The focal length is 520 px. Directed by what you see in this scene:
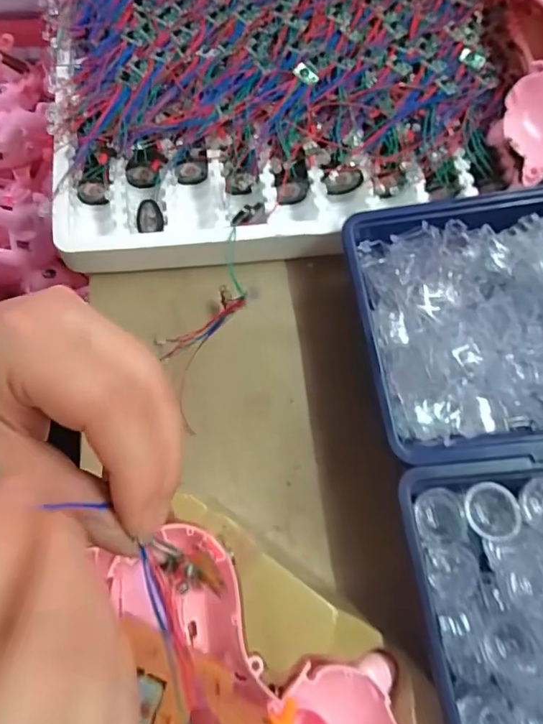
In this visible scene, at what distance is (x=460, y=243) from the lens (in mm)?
317

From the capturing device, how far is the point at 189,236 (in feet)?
1.009

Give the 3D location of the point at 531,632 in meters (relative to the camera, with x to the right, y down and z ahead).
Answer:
(0.112, 0.116, 0.275)

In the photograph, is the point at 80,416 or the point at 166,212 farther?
the point at 166,212

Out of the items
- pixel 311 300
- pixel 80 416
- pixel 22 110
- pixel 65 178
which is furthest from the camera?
pixel 22 110

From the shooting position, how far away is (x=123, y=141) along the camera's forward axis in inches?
12.40

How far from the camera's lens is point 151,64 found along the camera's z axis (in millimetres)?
319

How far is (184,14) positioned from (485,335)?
0.294m

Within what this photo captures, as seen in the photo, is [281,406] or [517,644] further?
[281,406]

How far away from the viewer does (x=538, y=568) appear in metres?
0.278

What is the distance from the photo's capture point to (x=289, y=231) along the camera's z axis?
1.044 ft

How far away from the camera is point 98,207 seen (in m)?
0.338

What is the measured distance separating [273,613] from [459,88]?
1.104ft

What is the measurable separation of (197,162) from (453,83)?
0.598ft

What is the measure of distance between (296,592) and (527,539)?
0.111m

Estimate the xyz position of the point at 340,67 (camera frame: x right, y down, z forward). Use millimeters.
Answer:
(46, -204, 337)

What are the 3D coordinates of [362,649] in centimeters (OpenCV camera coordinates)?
(3.9, 13.0, 27.9)

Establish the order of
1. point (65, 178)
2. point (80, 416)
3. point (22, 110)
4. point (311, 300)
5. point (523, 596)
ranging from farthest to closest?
point (22, 110), point (311, 300), point (65, 178), point (523, 596), point (80, 416)

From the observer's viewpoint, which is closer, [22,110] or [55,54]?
[55,54]

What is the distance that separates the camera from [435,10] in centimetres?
35.9

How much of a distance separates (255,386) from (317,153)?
15.8cm

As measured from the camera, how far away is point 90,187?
325 mm

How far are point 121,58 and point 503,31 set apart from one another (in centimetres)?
27.4
